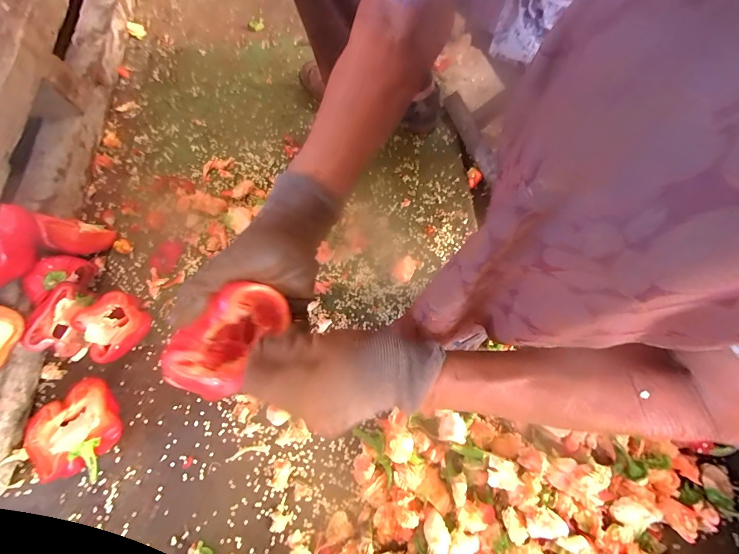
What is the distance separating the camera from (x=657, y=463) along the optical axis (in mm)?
389

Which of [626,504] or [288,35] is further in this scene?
[288,35]

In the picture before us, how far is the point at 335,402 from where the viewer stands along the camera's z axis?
0.748 ft

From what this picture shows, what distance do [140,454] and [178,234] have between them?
303mm

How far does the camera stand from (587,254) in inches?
4.08

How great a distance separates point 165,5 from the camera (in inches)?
28.34

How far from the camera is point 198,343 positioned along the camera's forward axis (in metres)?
0.270

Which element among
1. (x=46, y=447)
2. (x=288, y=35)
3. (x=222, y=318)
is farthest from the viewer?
(x=288, y=35)

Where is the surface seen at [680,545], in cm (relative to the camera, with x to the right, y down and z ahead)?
(35.6, 30.7, 39.5)

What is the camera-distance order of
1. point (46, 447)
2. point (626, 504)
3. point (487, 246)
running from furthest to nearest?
point (46, 447) > point (626, 504) > point (487, 246)

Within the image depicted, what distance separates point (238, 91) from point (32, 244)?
1.290ft

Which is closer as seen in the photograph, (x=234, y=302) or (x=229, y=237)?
(x=234, y=302)

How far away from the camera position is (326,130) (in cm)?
30.5

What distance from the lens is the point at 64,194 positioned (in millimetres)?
517

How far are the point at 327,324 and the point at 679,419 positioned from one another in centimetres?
35.6

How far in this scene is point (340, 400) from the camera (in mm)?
229

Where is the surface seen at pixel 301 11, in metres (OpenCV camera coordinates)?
(-0.087, -0.342, 0.444)

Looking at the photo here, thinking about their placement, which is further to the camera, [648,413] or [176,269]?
[176,269]

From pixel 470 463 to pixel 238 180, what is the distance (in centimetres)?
51.8

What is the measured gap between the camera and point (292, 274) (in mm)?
298

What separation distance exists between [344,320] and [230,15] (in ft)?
2.251

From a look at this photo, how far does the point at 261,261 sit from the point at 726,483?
1.848 ft

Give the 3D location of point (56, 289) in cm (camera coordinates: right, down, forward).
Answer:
(-39.9, 1.5, 44.1)
